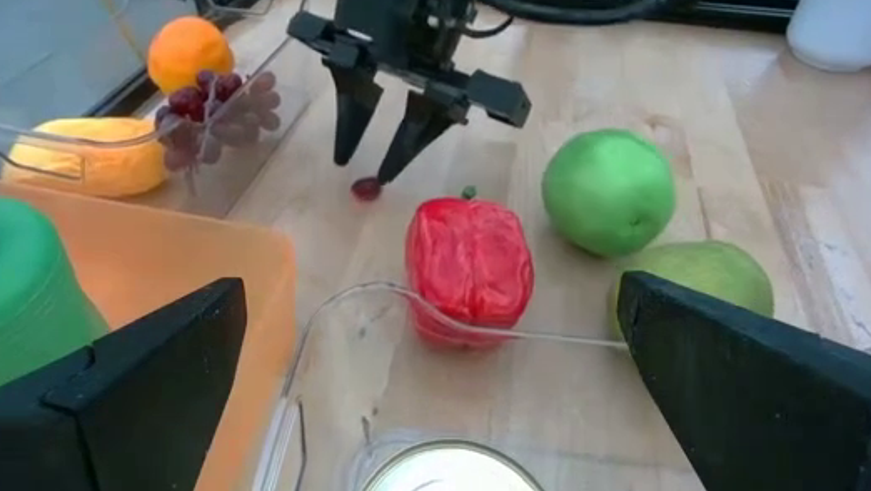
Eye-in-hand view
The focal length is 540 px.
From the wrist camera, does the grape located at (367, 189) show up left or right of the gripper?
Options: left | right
left
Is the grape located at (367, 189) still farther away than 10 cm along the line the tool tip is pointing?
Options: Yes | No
Yes
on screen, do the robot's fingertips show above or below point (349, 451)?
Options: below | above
above
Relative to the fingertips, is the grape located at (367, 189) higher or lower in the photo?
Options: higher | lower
higher
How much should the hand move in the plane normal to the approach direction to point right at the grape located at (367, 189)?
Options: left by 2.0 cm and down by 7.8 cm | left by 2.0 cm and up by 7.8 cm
left by 2.0 cm and down by 7.8 cm
